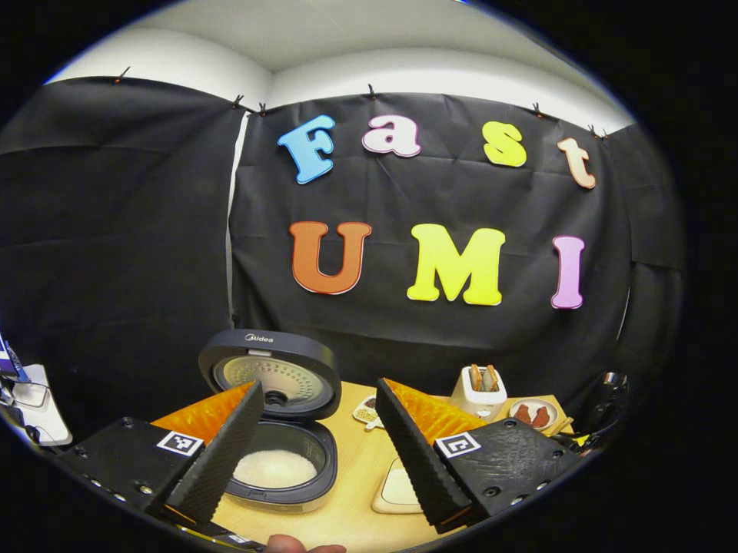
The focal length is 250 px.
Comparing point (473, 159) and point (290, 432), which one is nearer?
point (290, 432)

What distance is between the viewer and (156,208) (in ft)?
1.884

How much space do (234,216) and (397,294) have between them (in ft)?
2.443

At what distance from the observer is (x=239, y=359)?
0.274 m

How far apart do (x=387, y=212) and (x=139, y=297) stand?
93.6cm

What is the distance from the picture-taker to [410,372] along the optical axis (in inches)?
32.20

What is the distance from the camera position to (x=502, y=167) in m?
0.719

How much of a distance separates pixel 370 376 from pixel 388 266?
463mm

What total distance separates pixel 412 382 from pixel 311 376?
630mm

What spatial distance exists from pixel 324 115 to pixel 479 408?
4.111 feet

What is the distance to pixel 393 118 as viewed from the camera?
771mm

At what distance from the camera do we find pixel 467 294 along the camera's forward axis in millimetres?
786

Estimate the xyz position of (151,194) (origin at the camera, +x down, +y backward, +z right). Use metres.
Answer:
(-0.334, -0.546, -0.728)

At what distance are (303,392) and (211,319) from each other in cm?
70.4

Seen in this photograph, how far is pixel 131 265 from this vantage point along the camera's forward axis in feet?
1.700

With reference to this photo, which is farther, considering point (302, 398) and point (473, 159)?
point (473, 159)

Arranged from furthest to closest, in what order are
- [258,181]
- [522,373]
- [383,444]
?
[258,181], [522,373], [383,444]

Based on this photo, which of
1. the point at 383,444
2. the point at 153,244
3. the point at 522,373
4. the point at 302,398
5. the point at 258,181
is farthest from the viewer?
the point at 258,181

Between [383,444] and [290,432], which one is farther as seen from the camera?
[383,444]

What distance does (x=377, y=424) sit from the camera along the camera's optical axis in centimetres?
53.9

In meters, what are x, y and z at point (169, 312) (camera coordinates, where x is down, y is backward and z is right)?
(0.147, -0.653, -0.705)

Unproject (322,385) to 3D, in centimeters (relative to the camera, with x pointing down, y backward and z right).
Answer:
(18.1, -31.8, -6.2)

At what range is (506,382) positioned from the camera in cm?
70.8
